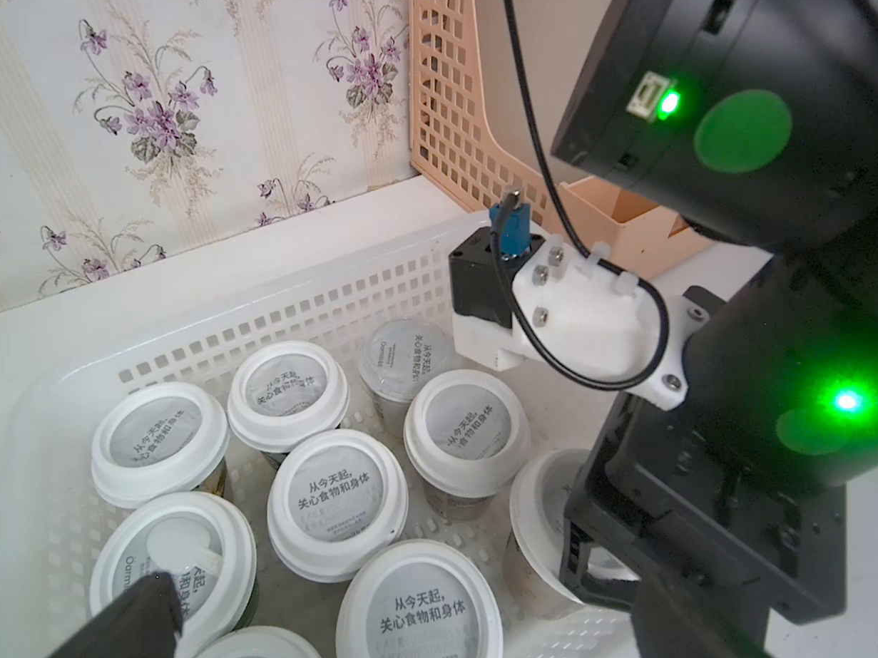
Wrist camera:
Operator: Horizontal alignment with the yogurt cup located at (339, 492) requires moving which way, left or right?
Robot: left
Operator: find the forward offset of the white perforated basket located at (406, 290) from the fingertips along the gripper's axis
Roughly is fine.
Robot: 26 cm
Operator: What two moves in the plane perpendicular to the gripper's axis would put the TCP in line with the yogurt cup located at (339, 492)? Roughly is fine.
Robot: 4 cm left, then 10 cm down
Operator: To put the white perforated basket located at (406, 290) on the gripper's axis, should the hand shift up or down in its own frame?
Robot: down
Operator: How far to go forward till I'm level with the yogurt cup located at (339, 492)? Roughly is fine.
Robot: 12 cm
